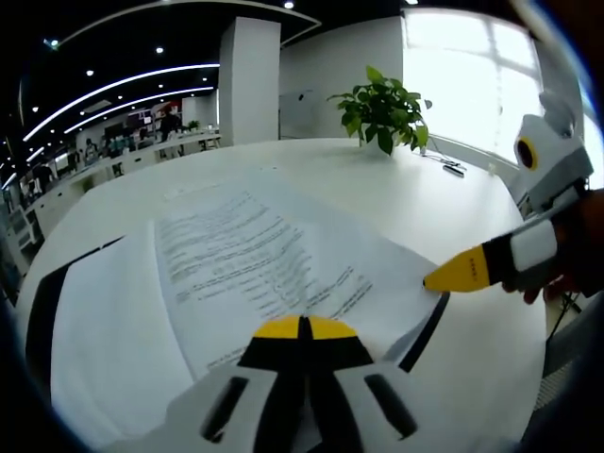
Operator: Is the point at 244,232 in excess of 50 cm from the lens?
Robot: No.
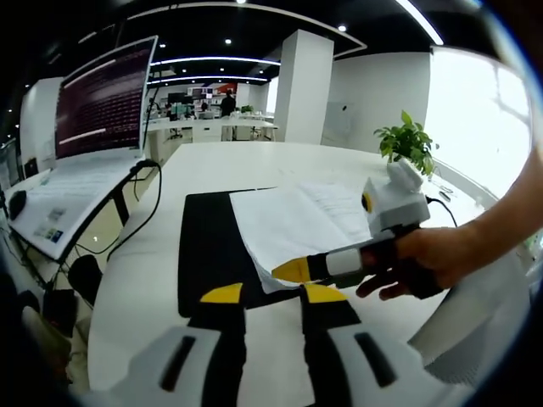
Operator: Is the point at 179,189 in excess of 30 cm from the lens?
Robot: Yes.
